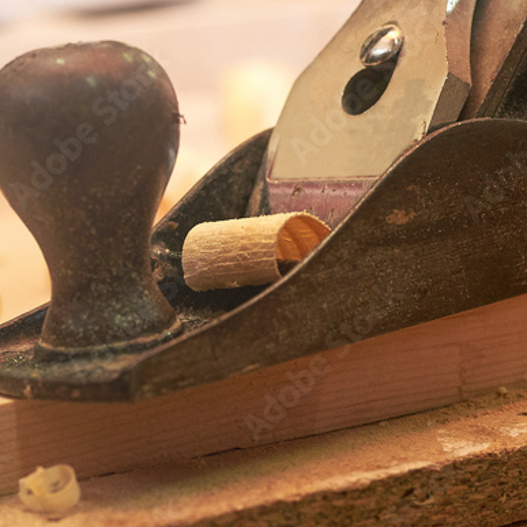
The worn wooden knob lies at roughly 41.2 centimetres from the camera.
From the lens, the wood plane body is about 44.2 centimetres away.
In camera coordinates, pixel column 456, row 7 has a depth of 47.4 centimetres.
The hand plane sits 45.7 centimetres from the camera.
